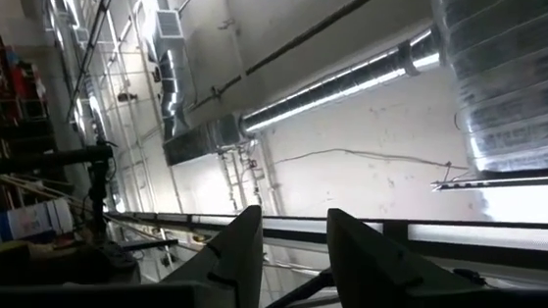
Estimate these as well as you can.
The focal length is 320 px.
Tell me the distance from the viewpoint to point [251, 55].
Approximately 3437 millimeters.

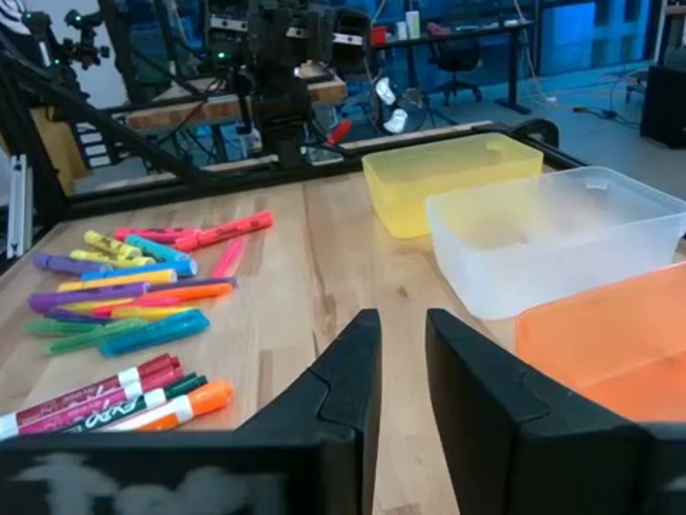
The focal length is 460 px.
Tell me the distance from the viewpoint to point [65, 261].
Approximately 546 millimeters.

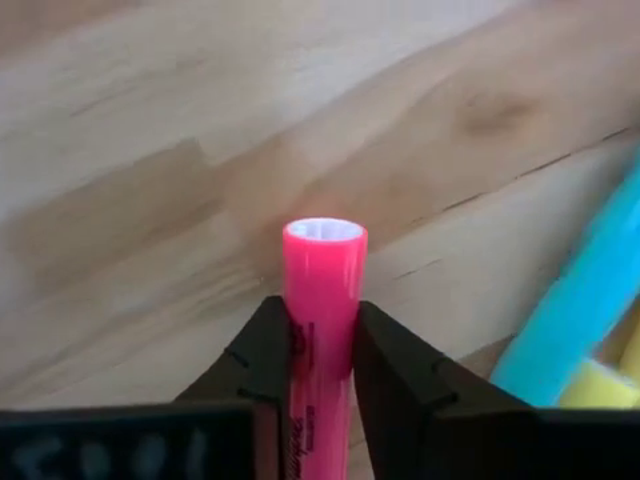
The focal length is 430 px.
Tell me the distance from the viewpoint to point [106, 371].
Approximately 105 millimeters.

